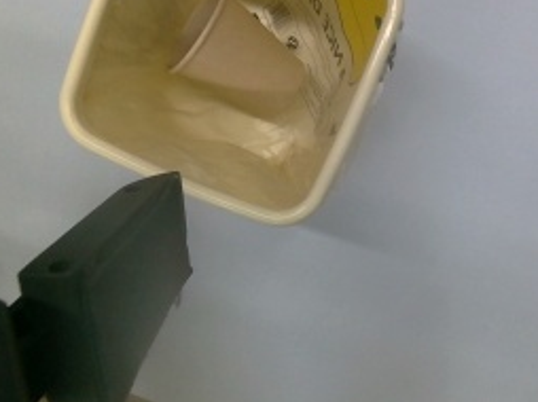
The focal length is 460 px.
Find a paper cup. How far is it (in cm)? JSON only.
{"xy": [231, 53], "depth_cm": 31.1}
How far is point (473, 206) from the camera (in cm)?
40.8
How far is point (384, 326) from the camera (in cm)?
41.7
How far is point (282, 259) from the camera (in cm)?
41.1
